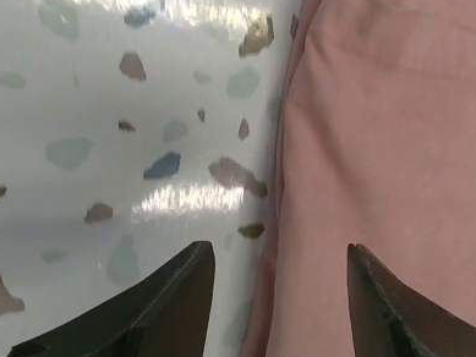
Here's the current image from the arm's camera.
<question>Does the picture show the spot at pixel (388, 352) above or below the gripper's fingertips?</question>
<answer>In the picture, the spot at pixel (388, 352) is below the gripper's fingertips.</answer>
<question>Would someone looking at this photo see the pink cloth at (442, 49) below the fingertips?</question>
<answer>No.</answer>
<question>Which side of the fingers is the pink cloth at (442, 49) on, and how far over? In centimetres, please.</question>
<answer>Something like 7.7cm to the right.</answer>
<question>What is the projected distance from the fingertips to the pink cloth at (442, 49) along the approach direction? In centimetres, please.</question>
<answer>Approx. 12.3cm.</answer>
